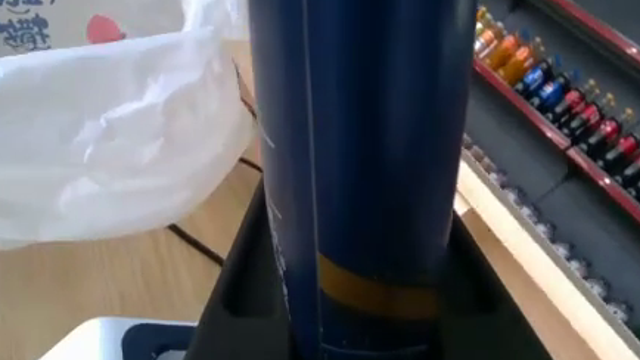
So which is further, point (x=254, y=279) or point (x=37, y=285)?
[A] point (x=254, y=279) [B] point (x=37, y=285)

B

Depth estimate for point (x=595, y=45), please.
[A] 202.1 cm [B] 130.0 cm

A

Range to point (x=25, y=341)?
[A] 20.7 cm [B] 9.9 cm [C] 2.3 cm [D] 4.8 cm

A

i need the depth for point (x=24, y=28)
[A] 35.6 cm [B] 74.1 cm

A

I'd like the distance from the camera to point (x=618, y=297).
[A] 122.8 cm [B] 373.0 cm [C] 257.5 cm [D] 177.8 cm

D

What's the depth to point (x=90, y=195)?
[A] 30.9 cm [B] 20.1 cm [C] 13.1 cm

B

